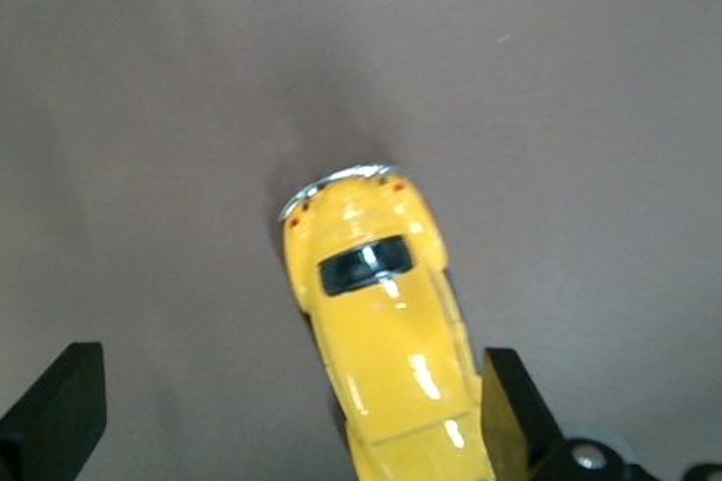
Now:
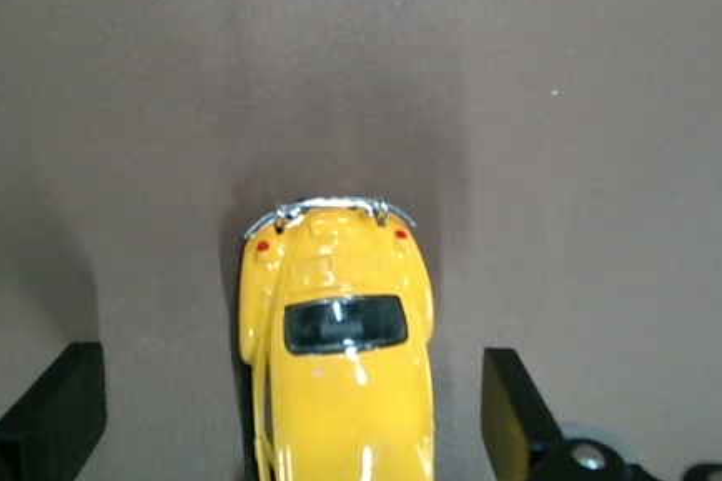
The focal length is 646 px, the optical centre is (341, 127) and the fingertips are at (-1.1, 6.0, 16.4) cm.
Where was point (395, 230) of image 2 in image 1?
[394, 185]
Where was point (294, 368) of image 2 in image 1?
[334, 306]
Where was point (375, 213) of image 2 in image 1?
[377, 175]
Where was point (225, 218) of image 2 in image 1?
[266, 212]
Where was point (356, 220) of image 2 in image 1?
[363, 184]
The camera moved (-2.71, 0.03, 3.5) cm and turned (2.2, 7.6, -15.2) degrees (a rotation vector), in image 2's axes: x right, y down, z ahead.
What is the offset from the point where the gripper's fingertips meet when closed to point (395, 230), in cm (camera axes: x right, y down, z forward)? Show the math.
Match in image 1: (394, 185)
Lens distortion: small
With the camera's turn undone = (394, 185) rotated by (-2.2, -7.6, 15.2) degrees = (289, 210)
Parallax in x = 289 - 395 = -106 px
Pixels from centre = 289 - 341 = -52 px
Depth = (focal length · move right - pixels from centre · move ahead) / parallax = (646 · (-2.71) - (-52) · 3.5) / (-106) = (-1750.66 - (-182)) / (-106) = -1568.66 / (-106) = 14.8 cm
Right of the camera = (x - centre x) · depth / focal length = (395 - 341) · 14.8 / 646 = 1.2 cm
Down from the camera = (y - centre y) · depth / focal length = (230 - 127) · 14.8 / 646 = 2.4 cm
From the fingertips = (right, down, depth) - fingertips = (1.2, 2.4, 14.8) - (-1.1, 6.0, 16.4) = (2.3, -3.6, -1.6) cm
Would the fingertips close on that exact spot? no
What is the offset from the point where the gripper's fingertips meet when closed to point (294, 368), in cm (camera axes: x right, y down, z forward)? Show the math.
Match in image 1: (334, 306)
Lens distortion: small
With the camera's turn undone = (334, 306) rotated by (-2.2, -7.6, 15.2) degrees = (197, 316)
Parallax in x = 197 - 294 = -97 px
Pixels from centre = 197 - 341 = -144 px
Depth = (focal length · move right - pixels from centre · move ahead) / parallax = (646 · (-2.71) - (-144) · 3.5) / (-97) = (-1750.66 - (-504)) / (-97) = -1246.66 / (-97) = 12.9 cm
Right of the camera = (x - centre x) · depth / focal length = (294 - 341) · 12.9 / 646 = -0.9 cm
Down from the camera = (y - centre y) · depth / focal length = (368 - 127) · 12.9 / 646 = 4.8 cm
From the fingertips = (right, down, depth) - fingertips = (-0.9, 4.8, 12.9) - (-1.1, 6.0, 16.4) = (0.2, -1.2, -3.5) cm
Would the fingertips close on that exact spot? maybe
